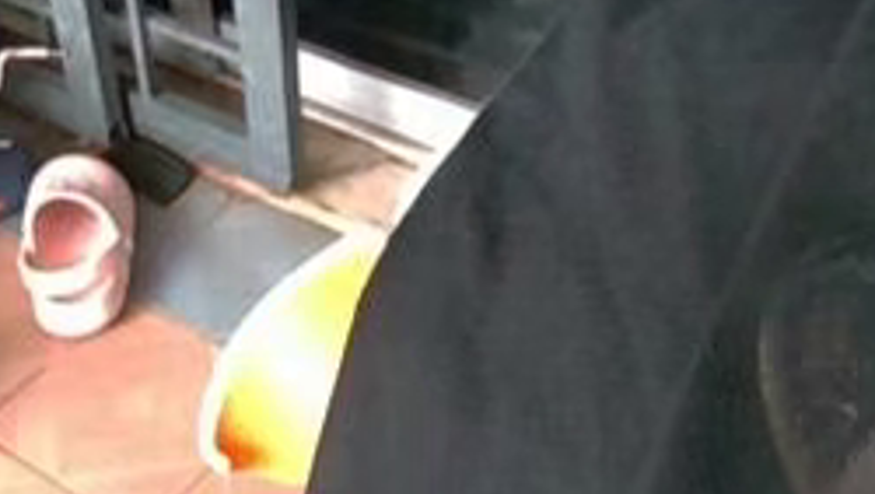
Operator: Let me know the length of the small pink shoe at [64, 236]. No need to be exact.
Robot: 6 inches.
Operator: need width of the small pink shoe at [64, 236]
No need to be exact.
Robot: 4 inches.
Operator: Depth estimate for the small pink shoe at [64, 236], please. No need to be exact.
Robot: 47 inches.
